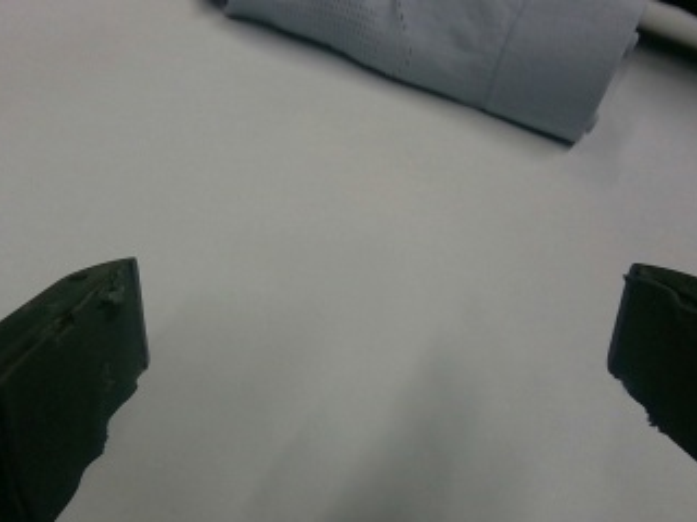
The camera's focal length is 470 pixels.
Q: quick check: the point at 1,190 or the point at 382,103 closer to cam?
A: the point at 1,190
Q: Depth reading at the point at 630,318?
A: 0.085 m
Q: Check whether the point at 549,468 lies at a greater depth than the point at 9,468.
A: yes
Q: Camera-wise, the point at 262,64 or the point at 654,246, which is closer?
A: the point at 654,246
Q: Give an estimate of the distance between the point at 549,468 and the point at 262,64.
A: 0.252 m
